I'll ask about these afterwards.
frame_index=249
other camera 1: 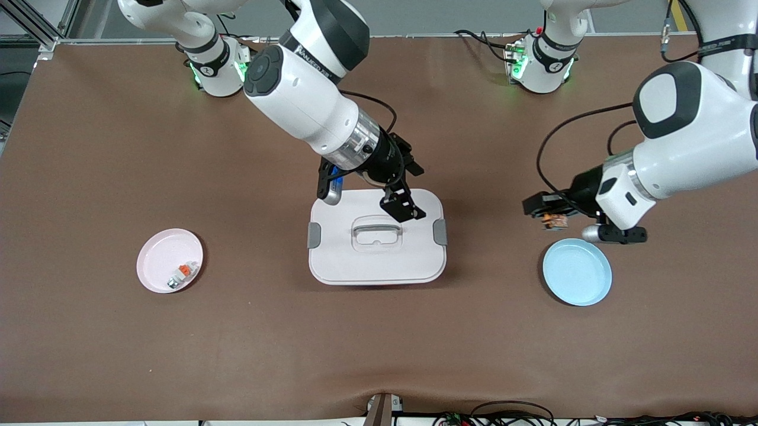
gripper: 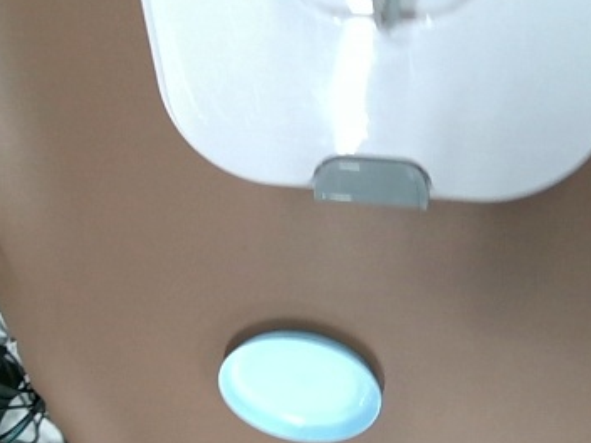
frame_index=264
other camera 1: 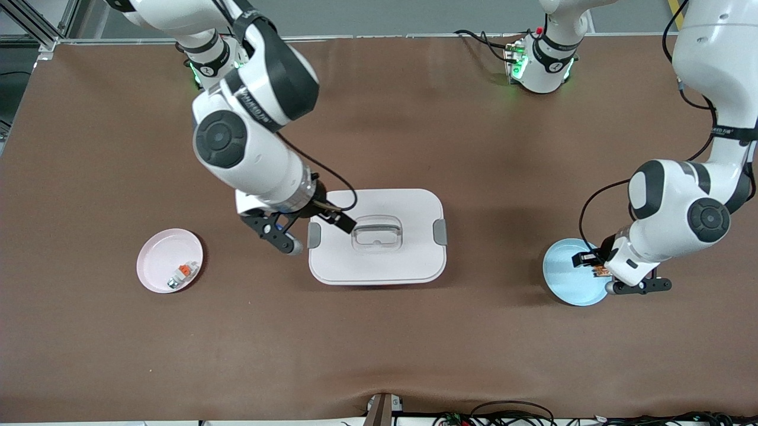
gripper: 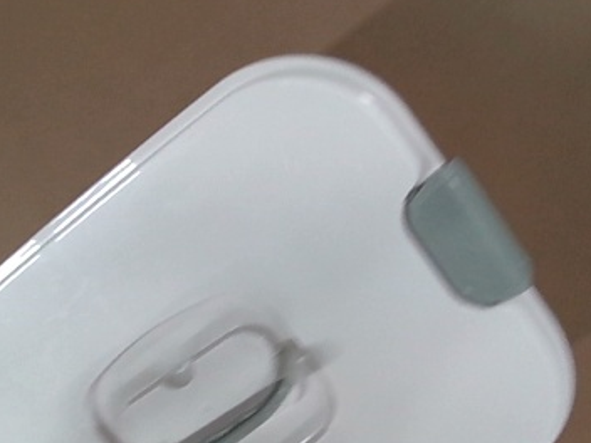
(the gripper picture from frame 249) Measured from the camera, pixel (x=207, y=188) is 59.1 cm away.
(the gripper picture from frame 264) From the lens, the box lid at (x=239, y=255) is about 30.4 cm away.
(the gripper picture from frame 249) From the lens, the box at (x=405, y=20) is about 31.3 cm away.
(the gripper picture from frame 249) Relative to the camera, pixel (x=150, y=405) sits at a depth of 82.0 cm.
